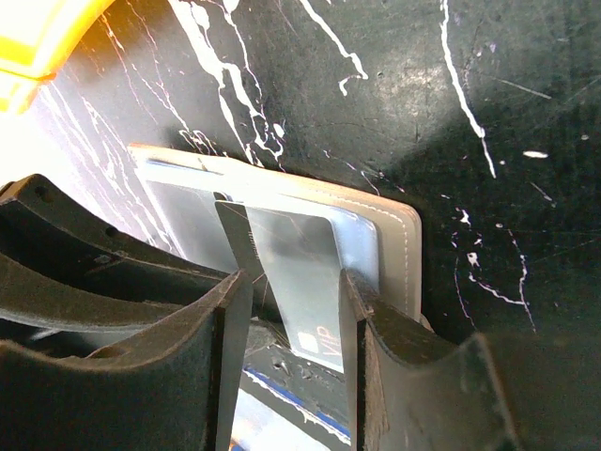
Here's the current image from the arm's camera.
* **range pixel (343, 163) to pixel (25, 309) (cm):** 11.9
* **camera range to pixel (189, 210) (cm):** 19.2
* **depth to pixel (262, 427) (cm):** 48.1
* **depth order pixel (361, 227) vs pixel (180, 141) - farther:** pixel (180, 141)
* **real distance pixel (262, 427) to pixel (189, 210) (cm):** 38.0
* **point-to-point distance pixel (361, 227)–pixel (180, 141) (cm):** 10.7
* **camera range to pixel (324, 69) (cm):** 10.9
